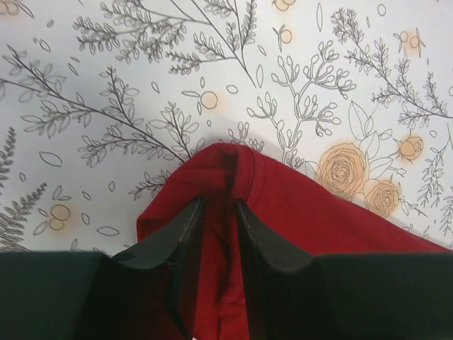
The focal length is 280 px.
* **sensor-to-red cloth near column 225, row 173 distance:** 145 mm
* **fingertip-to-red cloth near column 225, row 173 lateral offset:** 4 mm to the right
